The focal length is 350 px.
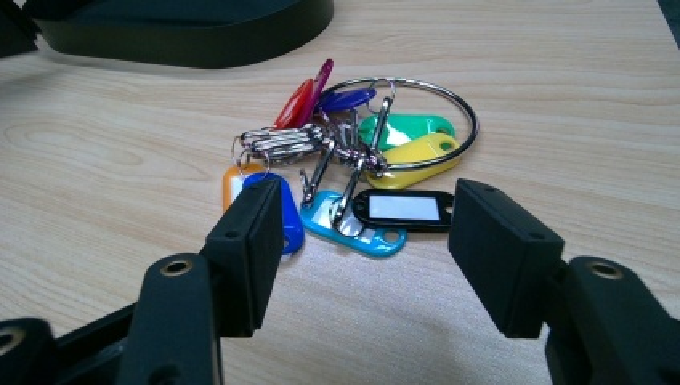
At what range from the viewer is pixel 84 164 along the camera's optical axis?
200 mm

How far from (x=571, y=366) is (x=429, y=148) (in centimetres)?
11.5

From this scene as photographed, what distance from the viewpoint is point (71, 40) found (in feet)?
0.943

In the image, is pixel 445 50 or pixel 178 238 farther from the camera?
pixel 445 50

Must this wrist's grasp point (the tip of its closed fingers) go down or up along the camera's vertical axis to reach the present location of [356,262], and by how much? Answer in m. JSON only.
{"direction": "down", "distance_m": 0.021}

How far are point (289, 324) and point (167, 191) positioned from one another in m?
0.099

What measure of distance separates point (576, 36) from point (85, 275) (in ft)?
1.015

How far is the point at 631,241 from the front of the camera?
13.1 cm

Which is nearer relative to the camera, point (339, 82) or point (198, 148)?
point (198, 148)

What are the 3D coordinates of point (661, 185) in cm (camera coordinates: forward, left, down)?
(14.5, -13.5, -0.3)

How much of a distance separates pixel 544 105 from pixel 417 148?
0.081 metres

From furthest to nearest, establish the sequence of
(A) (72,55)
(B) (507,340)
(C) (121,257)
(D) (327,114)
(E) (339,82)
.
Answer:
(A) (72,55) → (E) (339,82) → (D) (327,114) → (C) (121,257) → (B) (507,340)

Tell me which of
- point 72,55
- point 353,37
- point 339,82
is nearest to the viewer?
point 339,82

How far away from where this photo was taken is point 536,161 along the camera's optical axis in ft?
0.530

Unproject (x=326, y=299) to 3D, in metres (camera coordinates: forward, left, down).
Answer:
(0.131, 0.005, 0.040)

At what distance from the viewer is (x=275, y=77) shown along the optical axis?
23.6 centimetres

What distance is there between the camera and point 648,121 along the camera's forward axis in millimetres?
170

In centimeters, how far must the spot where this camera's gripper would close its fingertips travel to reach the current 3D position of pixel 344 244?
3.5

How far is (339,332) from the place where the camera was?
0.400 ft

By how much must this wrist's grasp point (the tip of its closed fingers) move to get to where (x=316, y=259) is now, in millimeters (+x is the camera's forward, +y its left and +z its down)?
(29, 18, 21)

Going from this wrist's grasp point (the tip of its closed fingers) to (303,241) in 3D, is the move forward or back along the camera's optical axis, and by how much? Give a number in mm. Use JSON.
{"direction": "forward", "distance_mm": 33}

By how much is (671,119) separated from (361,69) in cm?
16.5

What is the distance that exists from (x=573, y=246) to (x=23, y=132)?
321mm

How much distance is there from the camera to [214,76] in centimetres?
24.8

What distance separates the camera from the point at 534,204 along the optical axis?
0.146m

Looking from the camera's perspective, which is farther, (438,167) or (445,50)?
(445,50)

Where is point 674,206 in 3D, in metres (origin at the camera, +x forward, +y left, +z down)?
(0.138, -0.134, 0.006)
